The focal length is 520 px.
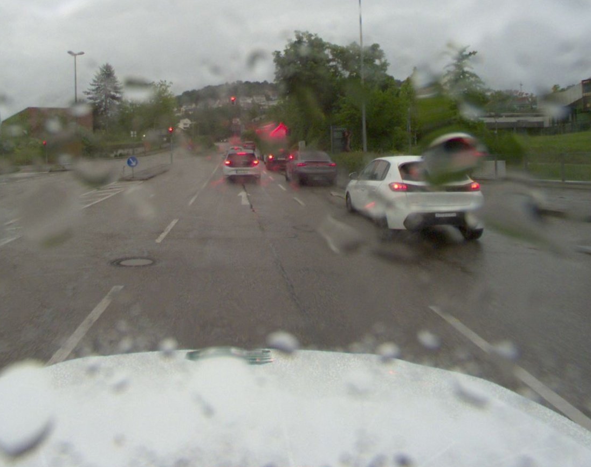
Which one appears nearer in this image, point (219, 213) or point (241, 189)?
point (219, 213)

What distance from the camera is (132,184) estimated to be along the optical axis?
76.1 feet

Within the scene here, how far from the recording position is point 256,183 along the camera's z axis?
23703 millimetres

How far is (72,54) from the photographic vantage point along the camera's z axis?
42205 millimetres

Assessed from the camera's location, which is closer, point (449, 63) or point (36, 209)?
point (36, 209)

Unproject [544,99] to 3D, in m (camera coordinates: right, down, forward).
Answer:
(36.36, -20.17, 82.13)

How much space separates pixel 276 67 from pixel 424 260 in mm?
33109

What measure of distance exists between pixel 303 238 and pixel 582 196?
990 cm

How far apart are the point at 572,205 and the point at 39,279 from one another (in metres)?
11.5

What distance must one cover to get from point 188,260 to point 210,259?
1.16 feet

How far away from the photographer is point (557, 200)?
14.6 m

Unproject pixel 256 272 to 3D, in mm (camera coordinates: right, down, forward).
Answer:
(-557, 466, 6870)

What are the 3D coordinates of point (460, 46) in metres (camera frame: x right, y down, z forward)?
(13.66, -15.79, 44.95)

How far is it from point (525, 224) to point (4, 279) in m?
9.56

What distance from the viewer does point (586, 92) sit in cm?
1840

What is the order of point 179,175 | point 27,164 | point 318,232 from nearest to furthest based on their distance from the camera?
point 318,232 → point 179,175 → point 27,164

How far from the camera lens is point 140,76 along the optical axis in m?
25.4

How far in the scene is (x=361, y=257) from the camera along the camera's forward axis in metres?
7.81

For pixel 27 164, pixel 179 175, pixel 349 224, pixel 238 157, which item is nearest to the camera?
pixel 349 224

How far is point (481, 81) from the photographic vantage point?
151 feet

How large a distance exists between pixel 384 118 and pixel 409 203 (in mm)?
22057

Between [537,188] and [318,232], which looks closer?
[318,232]

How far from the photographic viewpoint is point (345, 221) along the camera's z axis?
37.2 ft
